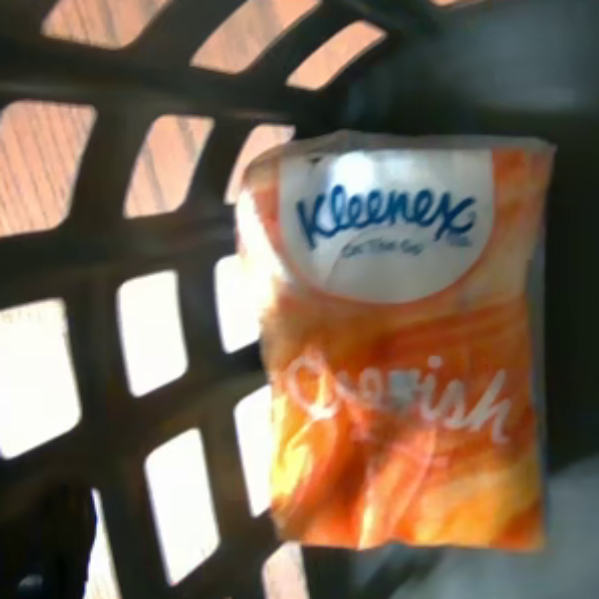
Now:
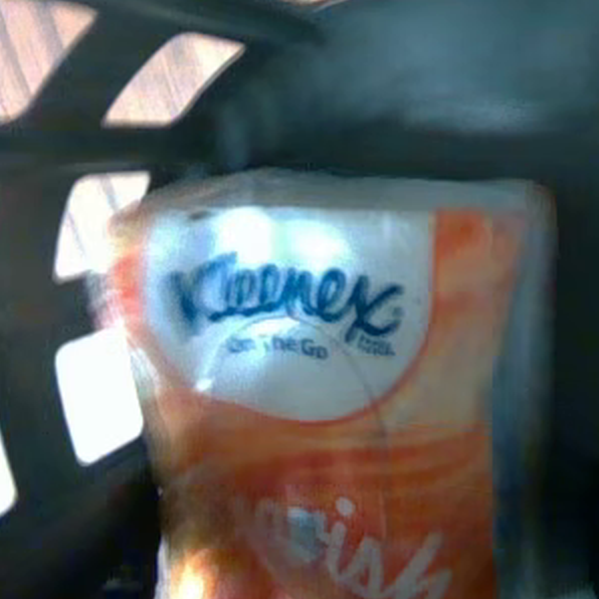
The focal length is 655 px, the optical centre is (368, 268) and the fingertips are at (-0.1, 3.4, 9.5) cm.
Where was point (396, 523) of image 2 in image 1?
[475, 368]
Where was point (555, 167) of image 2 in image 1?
[597, 135]
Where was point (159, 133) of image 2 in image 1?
[309, 97]
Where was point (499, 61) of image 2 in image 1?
[566, 57]
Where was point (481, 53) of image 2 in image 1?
[554, 51]
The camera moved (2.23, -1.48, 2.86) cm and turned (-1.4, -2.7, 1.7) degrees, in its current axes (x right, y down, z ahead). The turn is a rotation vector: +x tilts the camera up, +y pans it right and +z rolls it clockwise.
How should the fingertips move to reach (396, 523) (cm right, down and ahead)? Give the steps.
In image 1: (475, 368)
Lens distortion: small
Corrected for the turn = (475, 368) rotated by (1.4, 2.7, -1.7) degrees = (509, 349)
Disparity in y = 349 - 523 = -174 px
Pixels from centre = 349 - 268 = 81 px
Depth = (focal length × move down - pixels from centre × move ahead) / disparity = (655 × (-1.48) - 81 × 2.86) / (-174) = (-969.4 - 231.66) / (-174) = -1201.06 / (-174) = 6.9 cm
Right of the camera = (x - centre x) × depth / focal length = (396 - 368) × 6.9 / 655 = 0.3 cm
Down from the camera = (y - centre y) × depth / focal length = (523 - 268) × 6.9 / 655 = 2.7 cm
From the fingertips = (right, down, depth) - fingertips = (0.3, 2.7, 6.9) - (-0.1, 3.4, 9.5) = (0.4, -0.7, -2.6) cm
Would closing now pinch that exact spot? maybe
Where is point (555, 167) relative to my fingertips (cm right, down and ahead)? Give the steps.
In image 1: (597, 135)
Lens distortion: small
Corrected for the turn = (597, 135) rotated by (1.4, 2.7, -1.7) degrees = (629, 108)
Disparity in x = 629 - 555 = 74 px
Pixels from centre = 629 - 368 = 261 px
Depth = (focal length × move right - pixels from centre × move ahead) / disparity = (655 × 2.23 - 261 × 2.86) / 74 = (1460.65 - 746.46) / 74 = 714.19 / 74 = 9.7 cm
Right of the camera = (x - centre x) × depth / focal length = (555 - 368) × 9.7 / 655 = 2.8 cm
Down from the camera = (y - centre y) × depth / focal length = (167 - 268) × 9.7 / 655 = -1.5 cm
From the fingertips = (right, down, depth) - fingertips = (2.8, -1.5, 9.7) - (-0.1, 3.4, 9.5) = (2.9, -4.9, 0.2) cm
Would closing now pinch that exact spot? no
